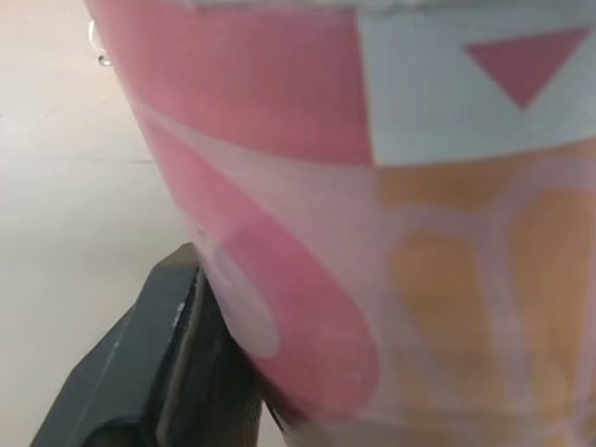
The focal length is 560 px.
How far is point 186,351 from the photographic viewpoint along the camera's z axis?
63 mm

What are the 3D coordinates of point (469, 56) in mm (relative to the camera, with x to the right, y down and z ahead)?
(13, -13, 41)

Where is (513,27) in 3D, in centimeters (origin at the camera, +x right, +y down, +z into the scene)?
(1.6, -1.5, 3.9)

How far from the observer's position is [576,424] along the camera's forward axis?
60 mm

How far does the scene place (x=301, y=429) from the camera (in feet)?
0.23

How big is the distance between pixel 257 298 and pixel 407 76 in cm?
2.8

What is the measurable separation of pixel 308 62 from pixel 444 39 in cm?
1.1

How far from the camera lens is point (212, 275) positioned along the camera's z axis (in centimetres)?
6.3

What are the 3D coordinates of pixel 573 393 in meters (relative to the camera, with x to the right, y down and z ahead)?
(0.029, 0.018, 0.057)

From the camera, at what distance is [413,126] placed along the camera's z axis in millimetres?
46

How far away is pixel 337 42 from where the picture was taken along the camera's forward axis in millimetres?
42

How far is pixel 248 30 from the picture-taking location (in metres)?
0.04

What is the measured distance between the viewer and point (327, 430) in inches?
2.54

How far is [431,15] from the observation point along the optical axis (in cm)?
3.9

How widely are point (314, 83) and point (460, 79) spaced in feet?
0.04
